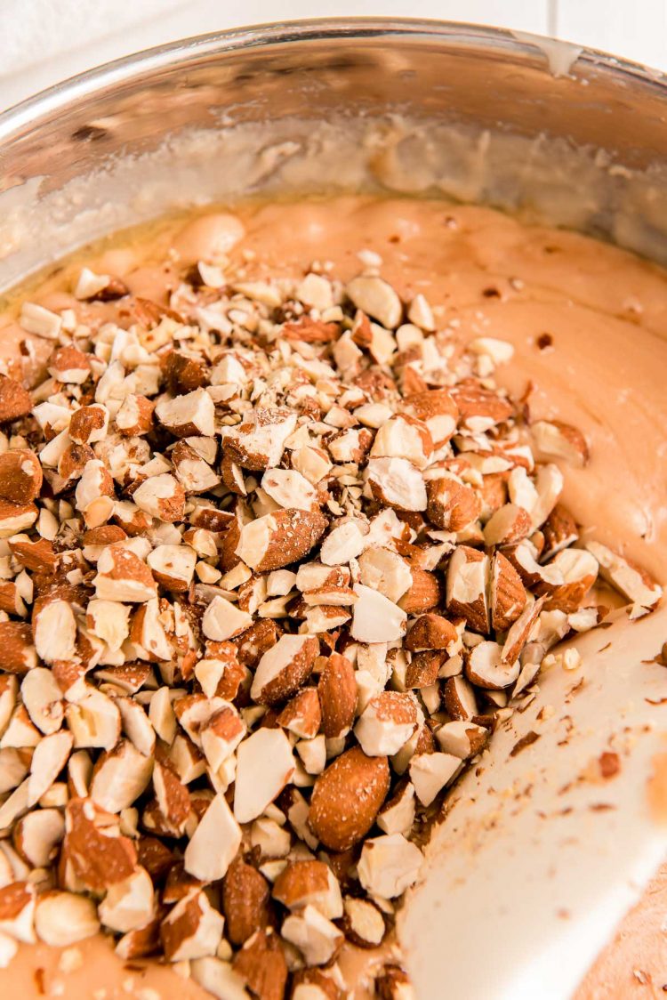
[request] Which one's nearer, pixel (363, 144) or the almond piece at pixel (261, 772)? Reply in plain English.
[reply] Looks like the almond piece at pixel (261, 772).
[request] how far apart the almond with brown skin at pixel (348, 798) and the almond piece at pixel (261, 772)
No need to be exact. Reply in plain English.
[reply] Close to 18 mm.
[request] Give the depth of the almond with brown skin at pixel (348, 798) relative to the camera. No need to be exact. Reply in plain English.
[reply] 267 mm.
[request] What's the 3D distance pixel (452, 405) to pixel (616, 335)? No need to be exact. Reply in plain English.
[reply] I get 47 mm.
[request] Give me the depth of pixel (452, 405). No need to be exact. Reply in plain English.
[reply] It's roughly 306 mm from the lens.
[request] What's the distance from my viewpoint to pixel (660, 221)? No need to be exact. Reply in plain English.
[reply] I'd say 325 mm.
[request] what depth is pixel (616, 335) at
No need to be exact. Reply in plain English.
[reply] Estimated at 321 mm.
